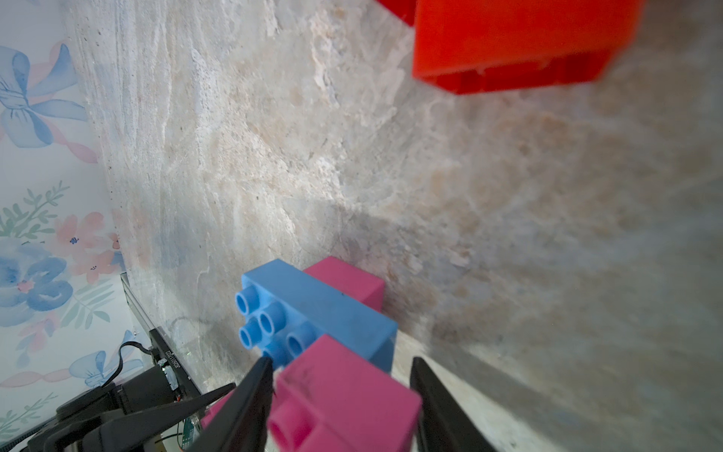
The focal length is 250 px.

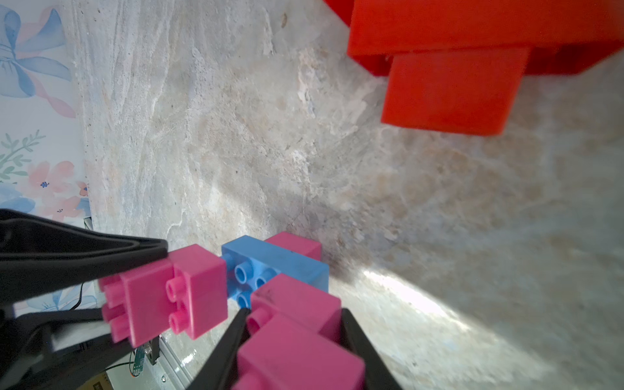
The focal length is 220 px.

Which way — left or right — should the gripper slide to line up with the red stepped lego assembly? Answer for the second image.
Right
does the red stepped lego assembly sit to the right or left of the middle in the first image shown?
Right
